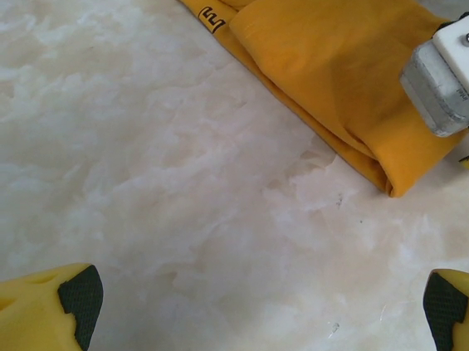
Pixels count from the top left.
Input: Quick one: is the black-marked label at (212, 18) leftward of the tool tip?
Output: yes
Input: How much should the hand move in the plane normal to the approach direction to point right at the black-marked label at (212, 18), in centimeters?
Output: It's 4.7 centimeters to the left and 6.0 centimeters up in the gripper's frame.
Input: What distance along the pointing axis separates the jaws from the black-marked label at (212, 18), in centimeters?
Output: The black-marked label at (212, 18) is 26.4 centimeters ahead.
